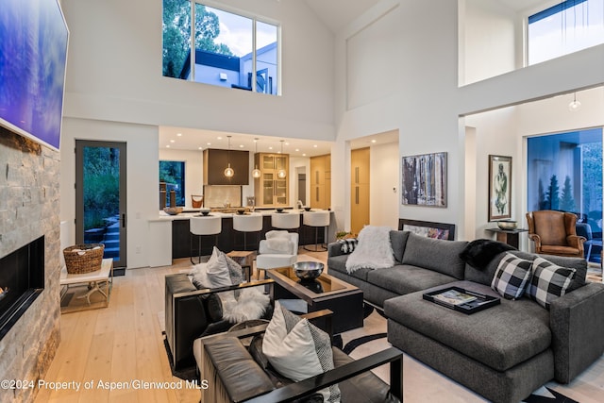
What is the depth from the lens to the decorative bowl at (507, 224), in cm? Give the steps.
Opposite edges: (497, 225), (517, 225)
Real size across the line of sight: about 35.2 cm
Size in pixels = 517 - 497 = 20 px
Focal length: about 310 px
Distance = focal length * real size / size in pixels = 310 * 35.2 / 20 = 545.6 cm
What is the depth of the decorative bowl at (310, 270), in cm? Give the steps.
Opposite edges: (293, 268), (324, 268)
Real size across the line of sight: about 33.1 cm
Size in pixels = 324 - 293 = 31 px
Distance = focal length * real size / size in pixels = 310 * 33.1 / 31 = 331.0 cm
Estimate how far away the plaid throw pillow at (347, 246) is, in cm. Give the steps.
Opposite edges: (338, 241), (357, 241)
Real size across the line of sight: about 28.6 cm
Size in pixels = 357 - 338 = 19 px
Distance = focal length * real size / size in pixels = 310 * 28.6 / 19 = 466.6 cm
